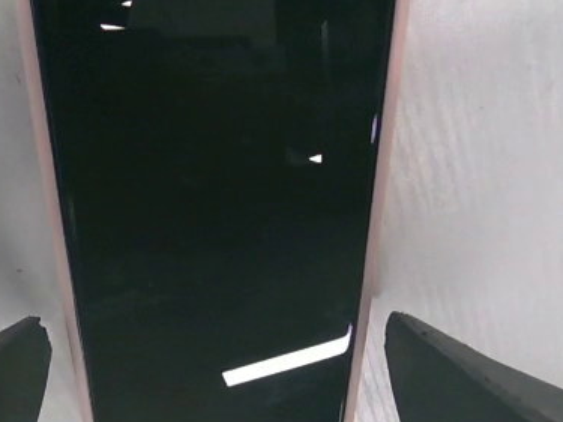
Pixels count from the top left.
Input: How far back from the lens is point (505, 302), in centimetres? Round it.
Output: ~17 cm.
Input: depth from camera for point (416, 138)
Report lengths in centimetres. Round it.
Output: ~14 cm.
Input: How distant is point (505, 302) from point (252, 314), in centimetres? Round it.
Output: ~7 cm.
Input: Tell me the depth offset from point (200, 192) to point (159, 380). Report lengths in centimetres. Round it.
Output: ~2 cm.
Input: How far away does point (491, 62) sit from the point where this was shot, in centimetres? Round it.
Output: ~14 cm.
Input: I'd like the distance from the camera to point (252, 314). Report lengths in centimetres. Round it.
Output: ~15 cm.
